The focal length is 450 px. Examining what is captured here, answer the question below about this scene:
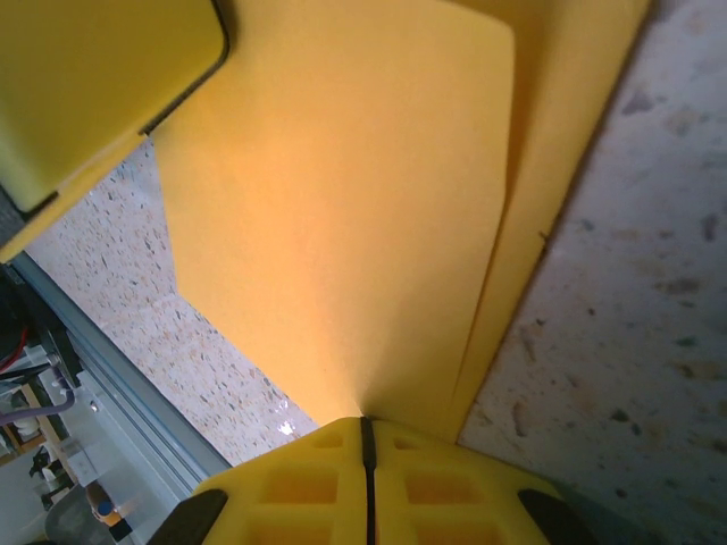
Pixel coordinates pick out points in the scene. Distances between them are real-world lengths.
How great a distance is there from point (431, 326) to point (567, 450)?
0.026 meters

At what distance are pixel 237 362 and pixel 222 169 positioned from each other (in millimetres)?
60

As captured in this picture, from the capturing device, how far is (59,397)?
1.442 ft

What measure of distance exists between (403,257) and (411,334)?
0.014 m

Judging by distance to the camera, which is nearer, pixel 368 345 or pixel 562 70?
pixel 562 70

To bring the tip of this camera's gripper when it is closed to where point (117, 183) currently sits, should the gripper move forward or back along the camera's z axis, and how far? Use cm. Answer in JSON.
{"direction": "forward", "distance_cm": 4.4}

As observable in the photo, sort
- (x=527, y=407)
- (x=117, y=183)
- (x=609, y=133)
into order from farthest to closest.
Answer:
1. (x=117, y=183)
2. (x=527, y=407)
3. (x=609, y=133)

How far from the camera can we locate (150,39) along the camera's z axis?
0.201 ft

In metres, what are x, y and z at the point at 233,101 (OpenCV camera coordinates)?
(-0.024, -0.032, 0.081)

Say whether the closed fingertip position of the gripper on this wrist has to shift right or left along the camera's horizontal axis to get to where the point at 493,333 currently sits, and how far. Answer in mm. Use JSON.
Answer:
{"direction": "right", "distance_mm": 16}

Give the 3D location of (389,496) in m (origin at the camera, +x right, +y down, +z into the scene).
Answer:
(0.003, 0.030, 0.060)

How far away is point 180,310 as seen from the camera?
0.146 m

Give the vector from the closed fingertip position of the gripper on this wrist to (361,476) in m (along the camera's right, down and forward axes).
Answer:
(-0.002, -0.005, -0.027)

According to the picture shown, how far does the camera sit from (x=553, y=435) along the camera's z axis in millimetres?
62

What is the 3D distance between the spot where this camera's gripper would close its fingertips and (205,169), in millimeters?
70

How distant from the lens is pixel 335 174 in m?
0.071

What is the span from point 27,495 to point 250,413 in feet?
8.845

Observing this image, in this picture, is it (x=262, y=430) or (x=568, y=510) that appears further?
(x=262, y=430)

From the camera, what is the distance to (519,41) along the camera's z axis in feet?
0.147

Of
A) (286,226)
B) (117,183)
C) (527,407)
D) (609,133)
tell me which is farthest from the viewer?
(117,183)

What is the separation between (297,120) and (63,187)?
1.37 inches

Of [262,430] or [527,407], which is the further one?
[262,430]

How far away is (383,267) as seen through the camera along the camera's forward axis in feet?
0.236

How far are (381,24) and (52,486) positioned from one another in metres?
2.778

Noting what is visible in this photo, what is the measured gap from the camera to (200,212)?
108 mm

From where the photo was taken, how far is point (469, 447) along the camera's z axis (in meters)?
0.076

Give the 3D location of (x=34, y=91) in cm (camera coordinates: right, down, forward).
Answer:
(-3.9, -2.2, 5.2)
